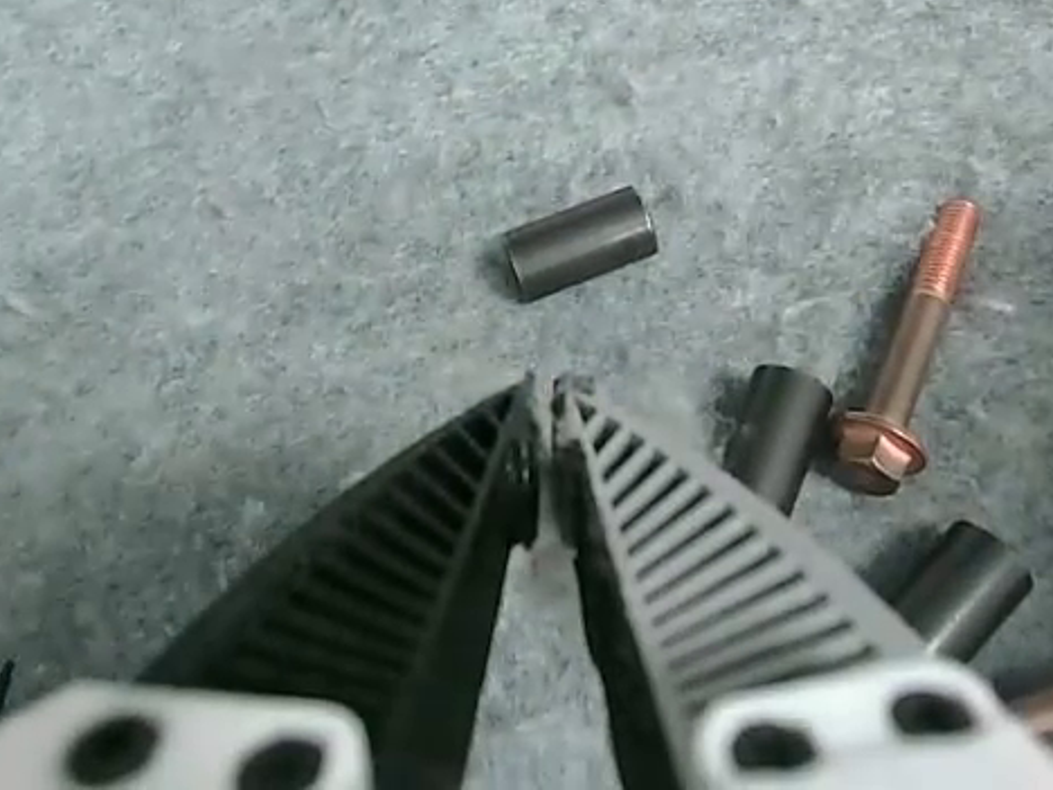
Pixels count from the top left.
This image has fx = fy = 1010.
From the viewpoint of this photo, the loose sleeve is 22.7 centimetres away.
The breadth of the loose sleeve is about 1.7 centimetres.
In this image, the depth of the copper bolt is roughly 21.7 centimetres.
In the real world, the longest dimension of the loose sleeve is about 3.4 centimetres.
